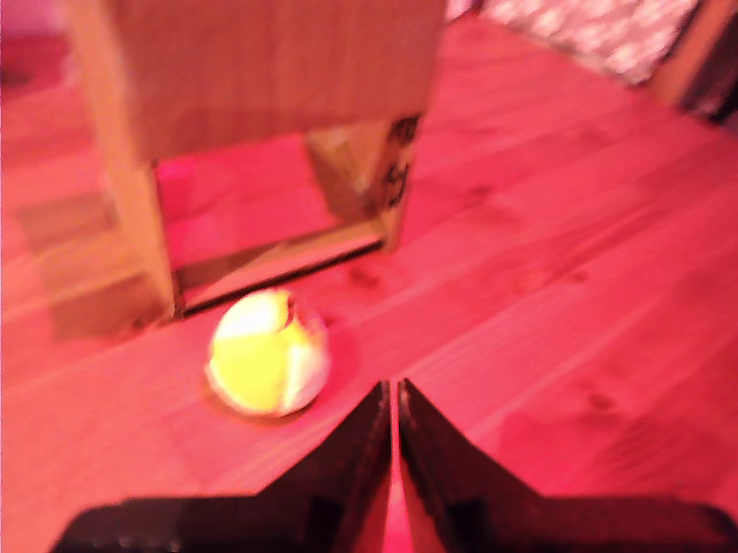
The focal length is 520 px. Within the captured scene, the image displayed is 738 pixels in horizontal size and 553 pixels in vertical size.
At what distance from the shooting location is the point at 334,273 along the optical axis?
0.333m

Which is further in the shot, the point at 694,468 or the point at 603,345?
the point at 603,345

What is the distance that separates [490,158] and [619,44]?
1.109ft

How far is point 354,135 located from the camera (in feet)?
1.119

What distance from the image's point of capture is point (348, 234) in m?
0.338

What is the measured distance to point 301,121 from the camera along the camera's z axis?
245mm

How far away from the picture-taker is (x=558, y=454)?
264 millimetres

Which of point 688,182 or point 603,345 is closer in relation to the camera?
point 603,345

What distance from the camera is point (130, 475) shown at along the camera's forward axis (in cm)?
22.8

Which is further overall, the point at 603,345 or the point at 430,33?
the point at 603,345

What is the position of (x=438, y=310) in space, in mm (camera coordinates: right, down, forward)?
(41, 18, 323)

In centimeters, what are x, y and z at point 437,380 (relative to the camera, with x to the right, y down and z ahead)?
(3.6, 5.5, 28.5)

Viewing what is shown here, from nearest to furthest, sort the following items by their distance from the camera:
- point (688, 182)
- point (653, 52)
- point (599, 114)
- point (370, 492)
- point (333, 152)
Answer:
point (370, 492)
point (333, 152)
point (688, 182)
point (599, 114)
point (653, 52)

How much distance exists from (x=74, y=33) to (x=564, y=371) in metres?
0.308

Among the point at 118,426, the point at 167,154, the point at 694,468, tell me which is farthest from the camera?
the point at 694,468

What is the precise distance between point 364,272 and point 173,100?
0.165 m

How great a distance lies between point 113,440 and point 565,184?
386 mm

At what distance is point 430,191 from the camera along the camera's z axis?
0.414 metres

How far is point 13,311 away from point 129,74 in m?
0.165

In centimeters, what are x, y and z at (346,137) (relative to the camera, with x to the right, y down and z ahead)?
(-1.7, -9.6, 34.9)

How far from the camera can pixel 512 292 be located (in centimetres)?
34.3

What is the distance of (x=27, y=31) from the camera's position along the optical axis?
51.6 cm

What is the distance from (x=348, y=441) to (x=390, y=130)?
0.246 metres
